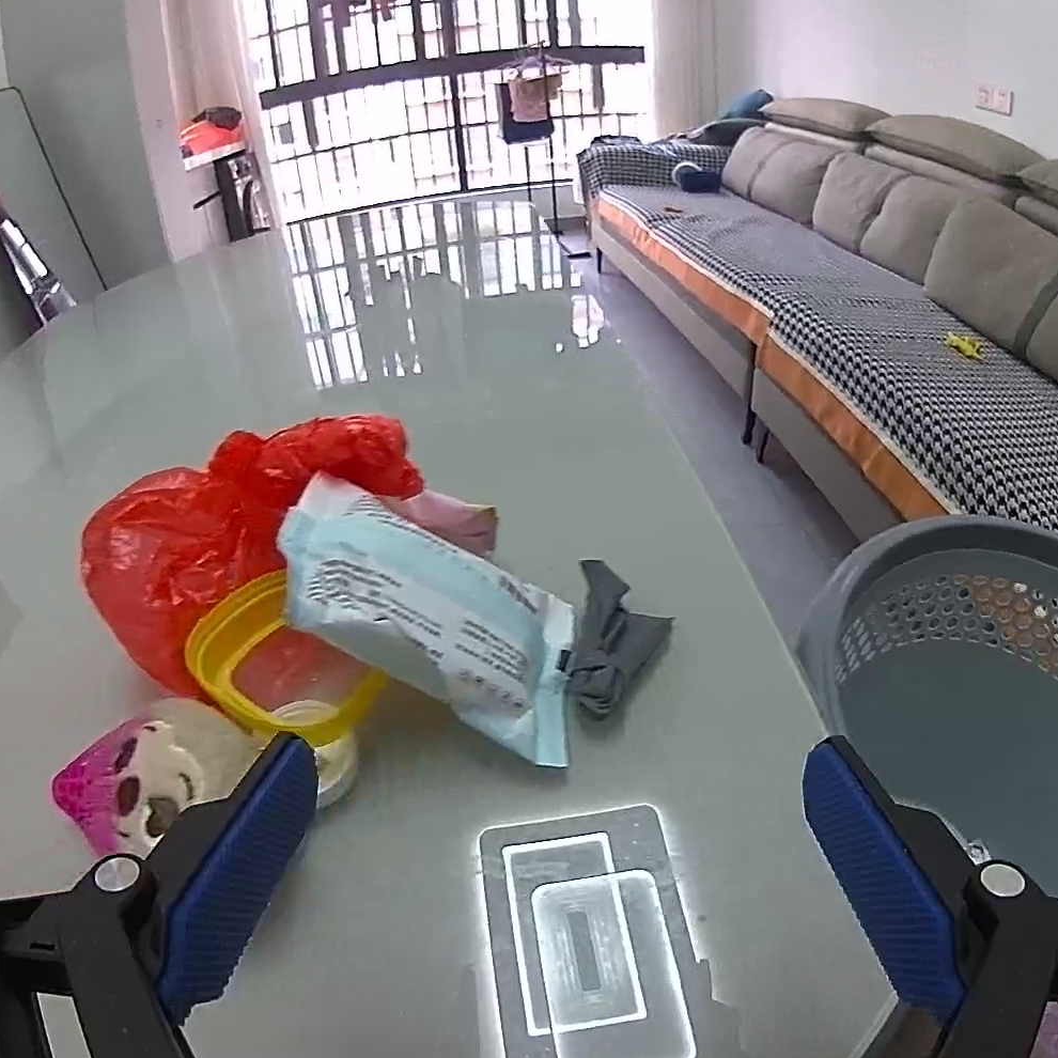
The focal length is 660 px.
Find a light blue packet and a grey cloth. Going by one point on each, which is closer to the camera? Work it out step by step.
Light blue packet: pixel (386, 591), depth ≈ 18.6 cm
Grey cloth: pixel (617, 644), depth ≈ 23.9 cm
Comparison: 18.6 < 23.9
Closer to the camera: light blue packet
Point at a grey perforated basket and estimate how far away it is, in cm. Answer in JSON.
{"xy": [967, 649], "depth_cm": 36.2}
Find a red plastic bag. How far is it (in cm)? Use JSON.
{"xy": [177, 538], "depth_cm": 21.7}
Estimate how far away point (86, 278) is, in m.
1.738
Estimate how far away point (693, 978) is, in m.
0.155
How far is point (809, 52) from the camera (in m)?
2.204
